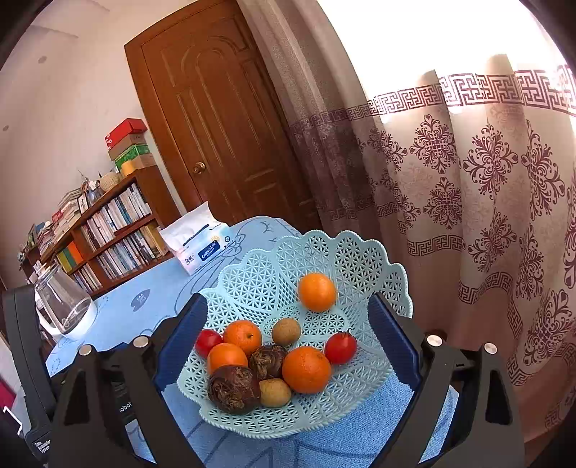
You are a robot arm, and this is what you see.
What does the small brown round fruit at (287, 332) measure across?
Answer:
0.027 m
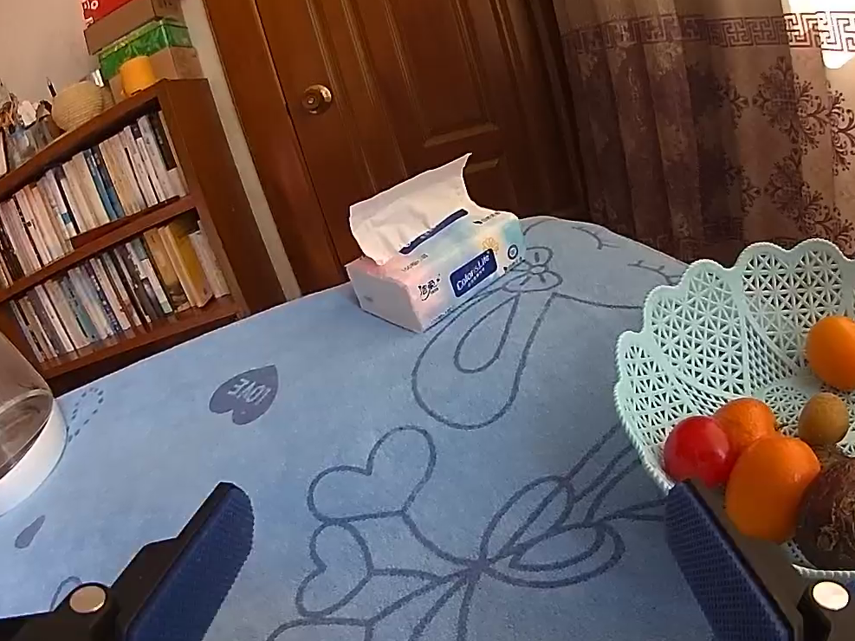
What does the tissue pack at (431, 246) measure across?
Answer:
0.129 m
